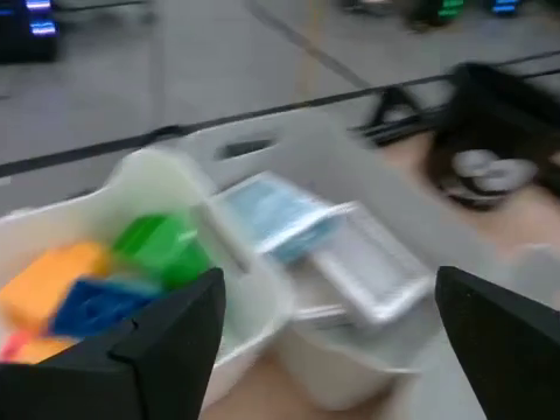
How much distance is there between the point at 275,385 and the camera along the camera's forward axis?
23.0 centimetres

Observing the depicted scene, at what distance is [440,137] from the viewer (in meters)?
0.398

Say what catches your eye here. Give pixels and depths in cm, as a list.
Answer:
- white bin (56,222): 22.3 cm

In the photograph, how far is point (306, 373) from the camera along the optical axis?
0.715 feet

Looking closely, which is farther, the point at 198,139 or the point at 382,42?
the point at 382,42

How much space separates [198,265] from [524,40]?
5.260m

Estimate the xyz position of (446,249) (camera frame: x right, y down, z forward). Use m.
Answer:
(0.120, 0.028, 0.267)

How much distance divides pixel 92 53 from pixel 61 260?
226.2cm

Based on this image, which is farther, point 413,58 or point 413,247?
point 413,58

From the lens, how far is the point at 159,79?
2.062m

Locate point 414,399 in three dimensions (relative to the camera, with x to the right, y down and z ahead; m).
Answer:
(0.088, 0.124, 0.241)

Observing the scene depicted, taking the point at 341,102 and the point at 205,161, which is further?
the point at 341,102

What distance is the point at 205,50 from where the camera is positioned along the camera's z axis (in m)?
2.432

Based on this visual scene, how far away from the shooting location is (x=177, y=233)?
0.210 m

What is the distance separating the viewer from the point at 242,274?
0.214 metres

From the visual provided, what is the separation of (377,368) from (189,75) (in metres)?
2.238

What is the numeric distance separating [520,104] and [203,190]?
389 mm

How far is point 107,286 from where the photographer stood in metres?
0.205
